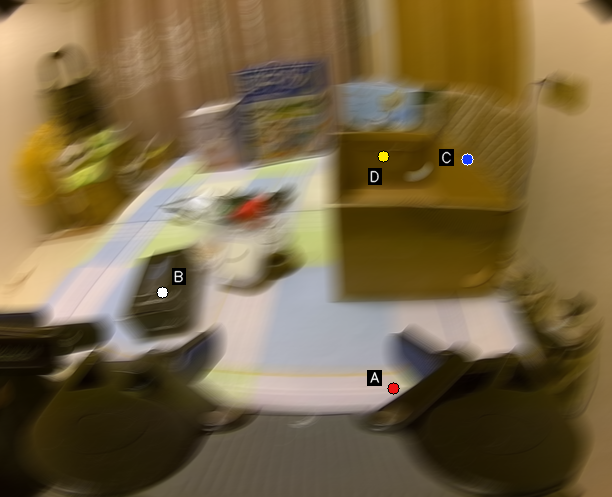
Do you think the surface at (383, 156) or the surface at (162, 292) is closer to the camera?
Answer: the surface at (162, 292)
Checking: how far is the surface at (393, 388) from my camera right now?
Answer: 0.251 meters
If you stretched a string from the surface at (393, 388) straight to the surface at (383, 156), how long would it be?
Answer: 0.451 meters
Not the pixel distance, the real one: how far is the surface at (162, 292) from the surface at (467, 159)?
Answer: 0.466 meters
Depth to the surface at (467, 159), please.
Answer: 0.364 meters
